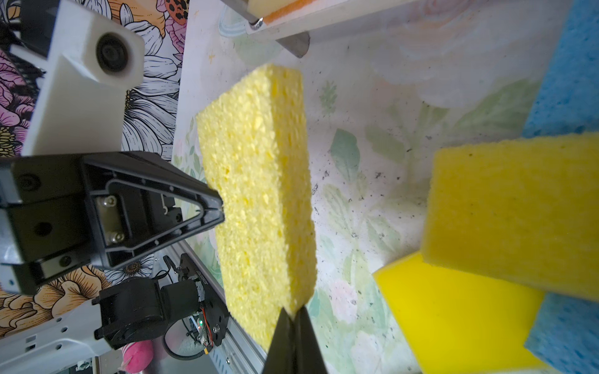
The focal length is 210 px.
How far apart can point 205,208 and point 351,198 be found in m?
0.136

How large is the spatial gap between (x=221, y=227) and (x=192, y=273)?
36.5cm

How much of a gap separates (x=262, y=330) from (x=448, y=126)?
0.587ft

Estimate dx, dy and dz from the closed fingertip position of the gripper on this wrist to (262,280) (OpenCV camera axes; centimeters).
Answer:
(-1.5, -1.4, 0.3)

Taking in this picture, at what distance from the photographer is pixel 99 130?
0.133 m

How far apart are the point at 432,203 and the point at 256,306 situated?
0.385 ft

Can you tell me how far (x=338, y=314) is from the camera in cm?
21.7

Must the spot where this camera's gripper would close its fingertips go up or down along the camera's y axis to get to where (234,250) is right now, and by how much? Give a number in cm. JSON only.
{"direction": "up", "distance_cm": 2.1}

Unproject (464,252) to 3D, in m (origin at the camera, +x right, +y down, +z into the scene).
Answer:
(0.092, 0.029, 0.112)

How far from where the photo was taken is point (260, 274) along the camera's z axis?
0.099 metres

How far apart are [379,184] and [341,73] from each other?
0.113m

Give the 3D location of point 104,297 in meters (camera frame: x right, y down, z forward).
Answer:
(-0.276, 0.138, 0.304)

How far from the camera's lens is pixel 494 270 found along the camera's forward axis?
10.3cm

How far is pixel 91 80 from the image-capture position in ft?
0.395

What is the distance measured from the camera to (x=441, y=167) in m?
0.130

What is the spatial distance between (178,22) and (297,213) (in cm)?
64.4

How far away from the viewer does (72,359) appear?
0.267 m

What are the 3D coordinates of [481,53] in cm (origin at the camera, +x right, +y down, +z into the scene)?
(12.8, -9.1, 14.3)

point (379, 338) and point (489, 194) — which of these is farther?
point (379, 338)

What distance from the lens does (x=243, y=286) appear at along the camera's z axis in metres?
0.118

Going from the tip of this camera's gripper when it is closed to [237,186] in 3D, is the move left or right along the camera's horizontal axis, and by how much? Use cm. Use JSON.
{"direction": "left", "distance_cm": 2.9}

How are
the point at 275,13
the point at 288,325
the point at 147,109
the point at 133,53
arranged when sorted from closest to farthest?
1. the point at 288,325
2. the point at 133,53
3. the point at 275,13
4. the point at 147,109

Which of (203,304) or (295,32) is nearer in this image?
(295,32)

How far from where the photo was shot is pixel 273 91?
0.073m

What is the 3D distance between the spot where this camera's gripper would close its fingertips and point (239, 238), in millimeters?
45

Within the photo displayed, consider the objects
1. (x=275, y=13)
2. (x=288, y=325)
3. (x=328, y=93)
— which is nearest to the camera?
(x=288, y=325)

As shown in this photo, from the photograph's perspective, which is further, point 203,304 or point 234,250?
point 203,304
